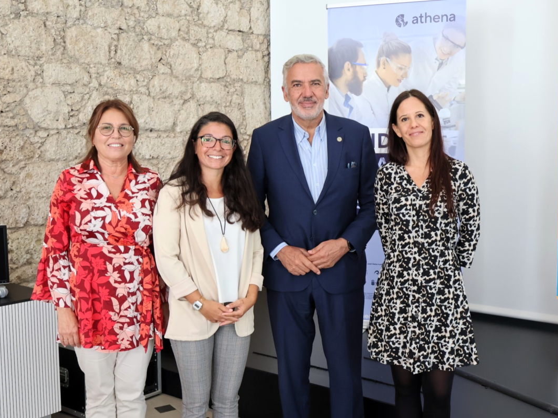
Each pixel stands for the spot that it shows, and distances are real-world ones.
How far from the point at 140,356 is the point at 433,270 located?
1172 millimetres

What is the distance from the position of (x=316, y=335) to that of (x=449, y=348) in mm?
1598

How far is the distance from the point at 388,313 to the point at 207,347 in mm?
697

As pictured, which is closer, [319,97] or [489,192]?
[319,97]

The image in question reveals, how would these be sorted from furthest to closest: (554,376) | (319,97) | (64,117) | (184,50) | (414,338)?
(184,50) → (64,117) → (554,376) → (319,97) → (414,338)

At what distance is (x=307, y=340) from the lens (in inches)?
88.7

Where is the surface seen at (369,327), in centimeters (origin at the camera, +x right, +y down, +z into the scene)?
(36, 47, 208)

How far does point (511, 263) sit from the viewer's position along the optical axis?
387cm

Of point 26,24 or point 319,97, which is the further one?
point 26,24

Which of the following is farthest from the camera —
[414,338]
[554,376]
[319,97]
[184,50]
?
[184,50]

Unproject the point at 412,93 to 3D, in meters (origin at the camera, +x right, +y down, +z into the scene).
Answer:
(0.52, -0.45, 2.04)

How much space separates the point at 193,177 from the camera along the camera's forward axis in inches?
80.3

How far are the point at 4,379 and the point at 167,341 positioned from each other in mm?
1198

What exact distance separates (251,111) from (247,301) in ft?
10.00

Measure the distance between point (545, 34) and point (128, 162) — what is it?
9.94 ft

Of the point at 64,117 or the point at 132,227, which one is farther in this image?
the point at 64,117

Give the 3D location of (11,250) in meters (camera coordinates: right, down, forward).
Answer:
(-1.59, 0.24, 3.10)

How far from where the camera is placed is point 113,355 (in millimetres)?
2046

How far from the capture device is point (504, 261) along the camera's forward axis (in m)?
3.89

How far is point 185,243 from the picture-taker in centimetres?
199

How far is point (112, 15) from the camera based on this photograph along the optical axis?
11.9 ft

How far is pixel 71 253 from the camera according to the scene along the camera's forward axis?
2.01 meters

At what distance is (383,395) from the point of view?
251 centimetres
